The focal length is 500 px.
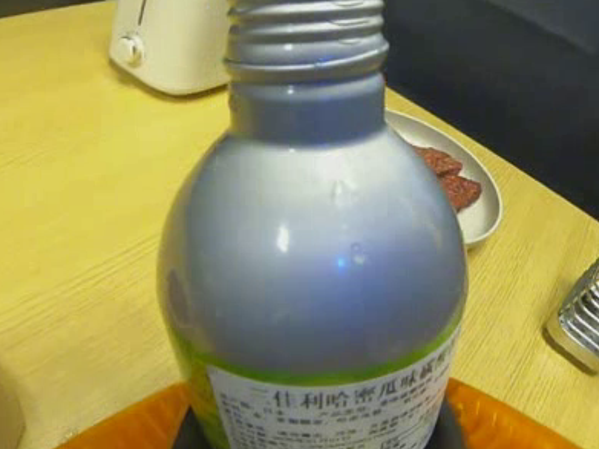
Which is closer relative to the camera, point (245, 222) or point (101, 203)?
point (245, 222)

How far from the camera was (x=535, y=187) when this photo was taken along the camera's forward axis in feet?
1.696

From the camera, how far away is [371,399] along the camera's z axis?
0.086 m

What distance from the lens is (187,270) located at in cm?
8.3

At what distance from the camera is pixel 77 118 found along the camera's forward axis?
0.408 metres

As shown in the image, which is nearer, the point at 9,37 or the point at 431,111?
the point at 9,37

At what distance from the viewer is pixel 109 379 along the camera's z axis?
236mm

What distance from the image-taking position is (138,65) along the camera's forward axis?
1.420 ft

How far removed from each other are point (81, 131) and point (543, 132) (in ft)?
1.846

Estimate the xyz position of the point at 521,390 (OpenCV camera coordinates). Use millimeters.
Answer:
(147, 131, 298)

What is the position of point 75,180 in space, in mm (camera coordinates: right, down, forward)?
(-168, -36, 349)

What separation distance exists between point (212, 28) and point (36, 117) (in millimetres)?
184

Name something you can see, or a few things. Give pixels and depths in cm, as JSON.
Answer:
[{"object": "white toaster", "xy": [186, 17], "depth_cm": 38.5}, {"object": "silver bottle", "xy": [314, 261], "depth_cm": 7.5}, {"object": "metal plate", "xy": [480, 218], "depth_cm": 41.3}]

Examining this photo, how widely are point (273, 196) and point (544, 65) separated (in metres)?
0.629

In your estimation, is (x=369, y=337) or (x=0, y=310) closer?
(x=369, y=337)

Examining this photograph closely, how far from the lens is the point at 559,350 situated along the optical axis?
0.332 metres

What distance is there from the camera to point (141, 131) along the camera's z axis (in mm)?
416

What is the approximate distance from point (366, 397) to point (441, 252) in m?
0.033
